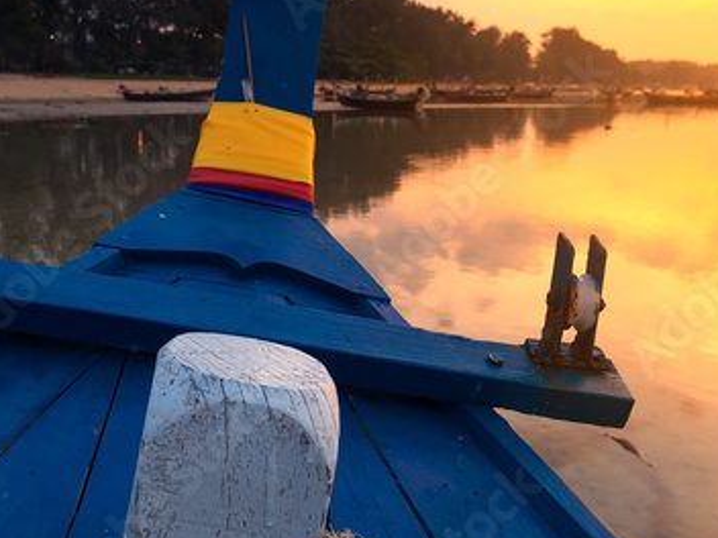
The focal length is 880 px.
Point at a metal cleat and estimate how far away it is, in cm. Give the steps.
Location: (572, 310)
Opposite edges: (566, 365), (592, 237)
Size in the image = √((592 − 566)² + (365 − 237)²) = 131 px
Real size ≈ 16.2 cm
Depth = focal length × real size / size in the image = 880 × 16.2 / 131 = 108.8 cm
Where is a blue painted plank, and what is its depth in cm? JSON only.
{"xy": [184, 310], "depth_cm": 116.5}
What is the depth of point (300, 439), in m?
0.461
